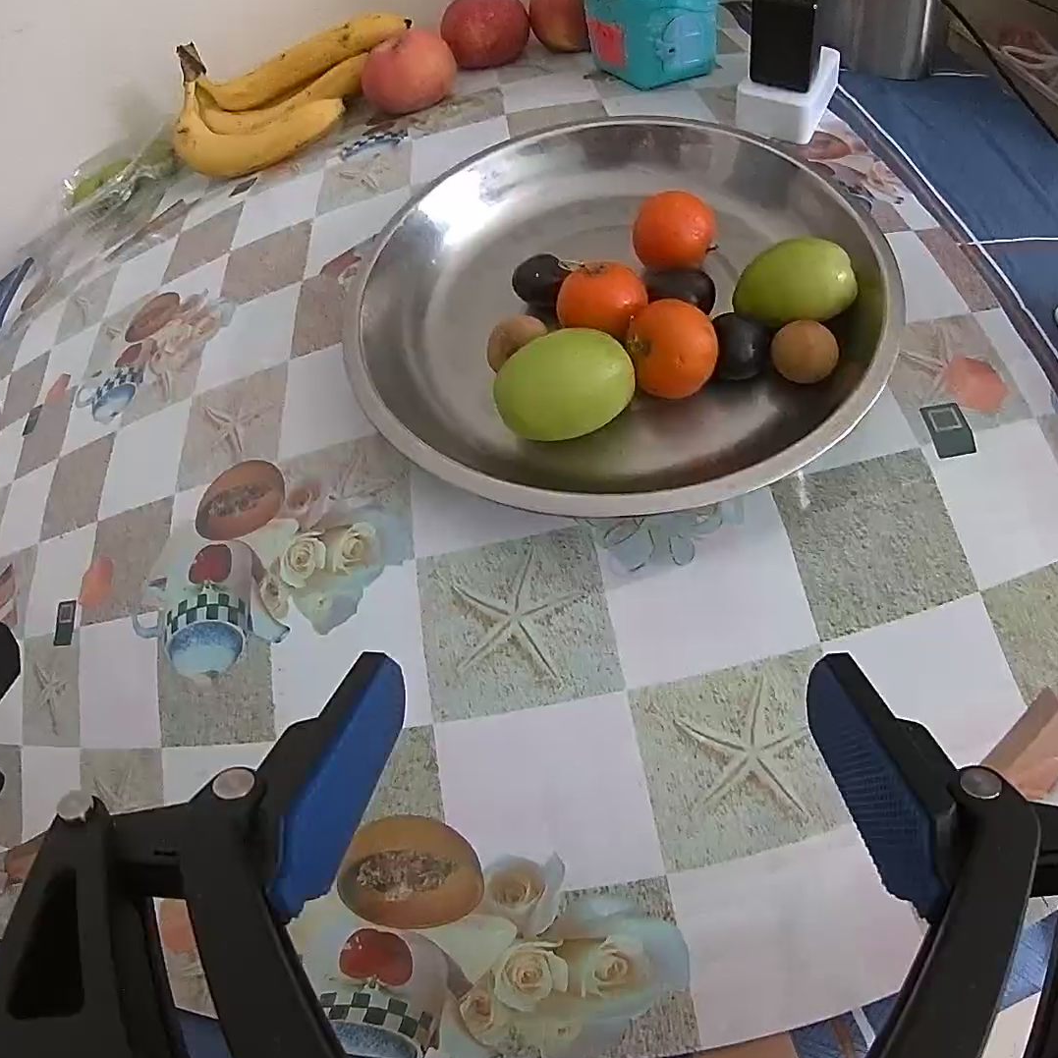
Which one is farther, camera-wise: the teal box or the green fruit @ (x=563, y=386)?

The teal box.

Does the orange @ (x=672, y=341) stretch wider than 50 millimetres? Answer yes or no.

No.

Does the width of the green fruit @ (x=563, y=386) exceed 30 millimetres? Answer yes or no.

Yes.

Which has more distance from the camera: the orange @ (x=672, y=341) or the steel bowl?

Farther: the steel bowl

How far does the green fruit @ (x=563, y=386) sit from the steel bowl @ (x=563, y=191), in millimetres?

Best guess: 157 millimetres.

